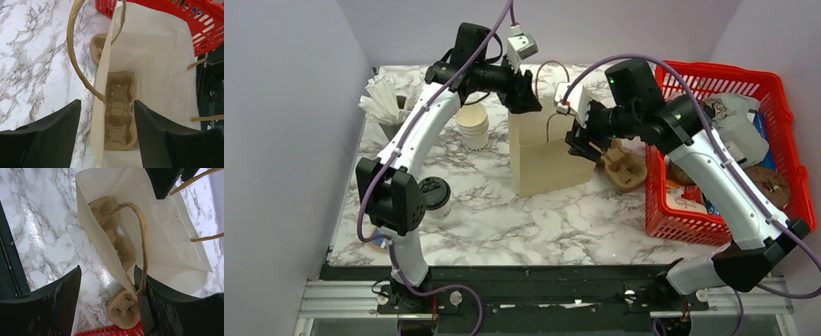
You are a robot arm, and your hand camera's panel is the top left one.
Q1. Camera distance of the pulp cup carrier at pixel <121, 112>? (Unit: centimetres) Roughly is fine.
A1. 38 cm

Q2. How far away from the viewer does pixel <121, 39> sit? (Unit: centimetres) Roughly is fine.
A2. 27 cm

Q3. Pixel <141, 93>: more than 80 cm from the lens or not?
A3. No

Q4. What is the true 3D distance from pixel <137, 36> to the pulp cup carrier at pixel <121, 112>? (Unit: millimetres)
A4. 205 mm

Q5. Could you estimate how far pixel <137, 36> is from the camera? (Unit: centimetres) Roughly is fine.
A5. 26 cm

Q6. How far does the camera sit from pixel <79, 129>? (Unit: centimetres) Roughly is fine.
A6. 39 cm

